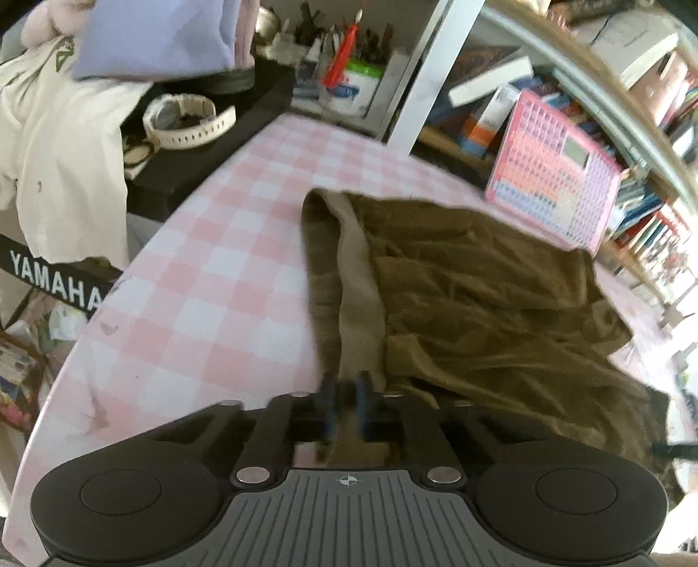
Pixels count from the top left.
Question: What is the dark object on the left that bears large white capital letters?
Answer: It is a black bar or panel marked with the name YAMAHA.

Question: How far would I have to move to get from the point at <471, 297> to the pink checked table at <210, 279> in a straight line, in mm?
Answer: 212 mm.

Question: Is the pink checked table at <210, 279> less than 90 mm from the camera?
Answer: No.

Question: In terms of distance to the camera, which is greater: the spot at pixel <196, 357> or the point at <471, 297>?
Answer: The point at <471, 297>.

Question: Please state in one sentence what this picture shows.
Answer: The picture shows a robotic gripper in front of a rumpled olive-brown garment or cloth on a pink and white checked table, with cluttered shelves behind it.

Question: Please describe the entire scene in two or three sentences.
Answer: A dark gripper is visible at the bottom of the view, facing a table with a pink and white checked surface on which a crumpled olive-brown fabric item lies. Shelves crowded with books and other items stand behind the table, and a pink panel with a grid-like pattern is propped up in front of them. On the left, pale fabric items and a cream-coloured strap rest on a black object, below which a dark bar bears white lettering.

